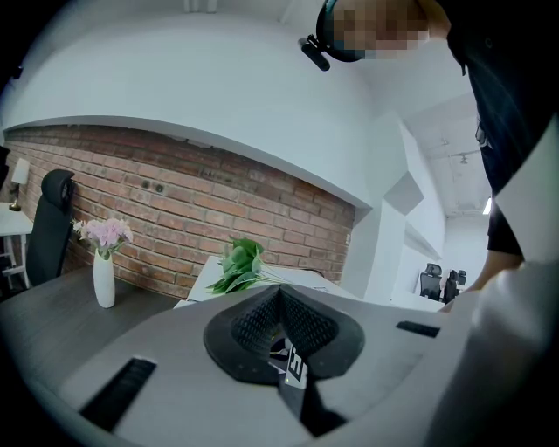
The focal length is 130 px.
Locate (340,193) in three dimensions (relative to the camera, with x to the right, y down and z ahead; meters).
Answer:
(0.314, -0.148, 0.639)

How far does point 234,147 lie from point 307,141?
0.31 m

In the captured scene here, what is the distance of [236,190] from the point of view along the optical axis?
54.2cm

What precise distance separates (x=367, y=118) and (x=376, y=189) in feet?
1.96

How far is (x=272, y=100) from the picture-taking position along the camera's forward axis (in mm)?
459

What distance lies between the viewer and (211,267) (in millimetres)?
320

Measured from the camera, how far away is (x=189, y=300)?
16.8 cm

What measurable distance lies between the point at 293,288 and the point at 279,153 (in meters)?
0.49

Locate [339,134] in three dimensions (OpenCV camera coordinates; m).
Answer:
(0.323, -0.476, 0.598)

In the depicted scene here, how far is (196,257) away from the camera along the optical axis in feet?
1.59

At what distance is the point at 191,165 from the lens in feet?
1.54

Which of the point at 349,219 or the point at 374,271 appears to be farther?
the point at 349,219

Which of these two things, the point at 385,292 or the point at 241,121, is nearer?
the point at 241,121

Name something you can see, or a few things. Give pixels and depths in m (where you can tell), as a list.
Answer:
- plant [235, 267]: 0.210 m
- vase [105, 280]

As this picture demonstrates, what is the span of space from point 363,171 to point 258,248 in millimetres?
761

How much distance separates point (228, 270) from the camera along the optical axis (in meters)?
0.20

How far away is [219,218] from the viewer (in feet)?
1.70

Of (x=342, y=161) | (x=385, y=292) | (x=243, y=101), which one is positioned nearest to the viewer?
(x=243, y=101)
